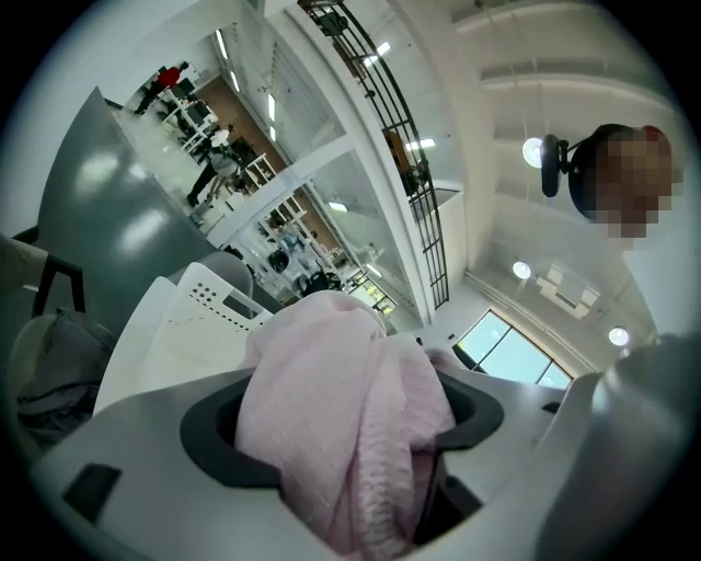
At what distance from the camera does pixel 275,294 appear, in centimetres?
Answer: 298.6 centimetres
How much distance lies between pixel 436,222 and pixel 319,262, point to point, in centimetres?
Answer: 284.6 centimetres
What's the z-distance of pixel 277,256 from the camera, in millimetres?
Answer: 2606 millimetres
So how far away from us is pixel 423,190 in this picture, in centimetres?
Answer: 292.3 centimetres
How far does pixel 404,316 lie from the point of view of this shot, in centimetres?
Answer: 574.1 centimetres
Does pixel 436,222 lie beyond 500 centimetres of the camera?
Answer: no
